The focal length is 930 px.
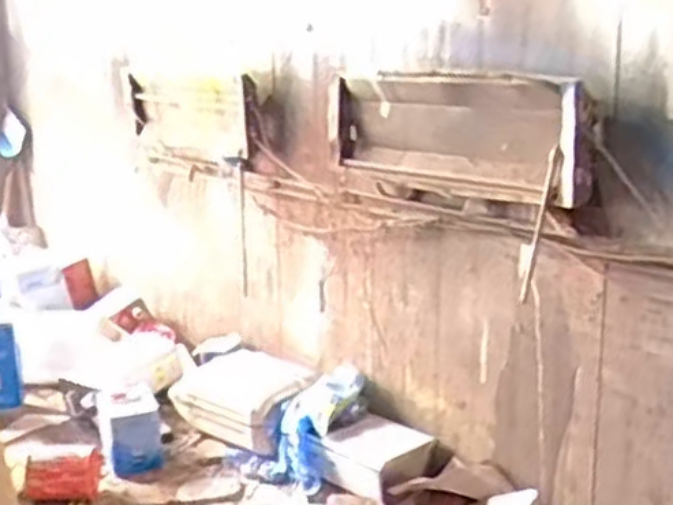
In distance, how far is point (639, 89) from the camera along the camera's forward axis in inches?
54.34

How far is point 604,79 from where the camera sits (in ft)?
4.525

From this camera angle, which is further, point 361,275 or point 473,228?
point 361,275

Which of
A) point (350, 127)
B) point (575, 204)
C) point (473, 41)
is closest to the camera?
point (575, 204)

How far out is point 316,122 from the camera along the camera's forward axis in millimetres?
2027

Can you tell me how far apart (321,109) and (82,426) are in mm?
948

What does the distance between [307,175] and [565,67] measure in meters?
0.773

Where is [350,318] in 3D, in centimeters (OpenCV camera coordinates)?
(2.9, 14.3, 201.4)

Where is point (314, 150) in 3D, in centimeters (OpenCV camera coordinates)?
(-4.8, -22.1, 202.7)

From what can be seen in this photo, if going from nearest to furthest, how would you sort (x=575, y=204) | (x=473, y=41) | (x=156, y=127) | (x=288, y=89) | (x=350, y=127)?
(x=575, y=204), (x=473, y=41), (x=350, y=127), (x=288, y=89), (x=156, y=127)

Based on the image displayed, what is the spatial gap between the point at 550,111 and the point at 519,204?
0.571 feet

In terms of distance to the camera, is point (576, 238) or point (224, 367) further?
point (224, 367)

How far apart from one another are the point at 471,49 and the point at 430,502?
32.57 inches

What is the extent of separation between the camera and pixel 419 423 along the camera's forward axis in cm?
191.2

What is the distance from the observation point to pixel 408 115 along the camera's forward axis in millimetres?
1689

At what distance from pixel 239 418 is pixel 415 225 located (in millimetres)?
640

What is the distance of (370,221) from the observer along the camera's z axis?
1.868 m

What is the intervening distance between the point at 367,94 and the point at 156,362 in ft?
3.346

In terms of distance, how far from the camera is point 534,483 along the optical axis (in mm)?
1701

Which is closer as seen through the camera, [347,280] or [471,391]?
[471,391]

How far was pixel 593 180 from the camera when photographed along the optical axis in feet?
4.638

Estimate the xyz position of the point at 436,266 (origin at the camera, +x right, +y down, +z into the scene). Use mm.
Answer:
(189, 27, 1768)

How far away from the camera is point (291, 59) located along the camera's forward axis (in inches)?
81.73
